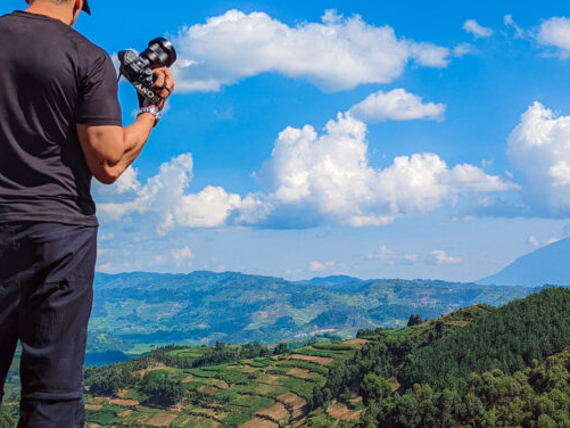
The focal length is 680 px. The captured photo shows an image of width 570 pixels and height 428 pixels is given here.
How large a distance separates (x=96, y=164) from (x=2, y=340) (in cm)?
118

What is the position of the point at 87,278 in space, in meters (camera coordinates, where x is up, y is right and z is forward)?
(-0.39, -1.20, 4.02)

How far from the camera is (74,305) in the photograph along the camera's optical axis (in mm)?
3903

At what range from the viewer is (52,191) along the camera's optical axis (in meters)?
3.94

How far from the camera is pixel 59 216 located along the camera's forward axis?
3.90 meters

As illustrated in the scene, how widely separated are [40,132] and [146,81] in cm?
80

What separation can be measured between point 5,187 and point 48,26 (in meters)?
0.99

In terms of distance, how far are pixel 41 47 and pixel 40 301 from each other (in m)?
1.47

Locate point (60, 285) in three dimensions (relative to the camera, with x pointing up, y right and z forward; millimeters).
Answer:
(-410, -1301, 3855)

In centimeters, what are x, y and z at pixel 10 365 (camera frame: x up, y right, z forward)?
(-93, -169, 407)

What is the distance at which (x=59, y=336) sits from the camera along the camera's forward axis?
3.86 meters

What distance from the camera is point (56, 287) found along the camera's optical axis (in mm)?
3842

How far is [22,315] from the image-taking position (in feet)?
12.7

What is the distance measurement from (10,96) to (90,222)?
863 millimetres

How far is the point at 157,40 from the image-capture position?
4622 millimetres

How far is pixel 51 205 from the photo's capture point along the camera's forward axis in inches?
154

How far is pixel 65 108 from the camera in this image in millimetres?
3969
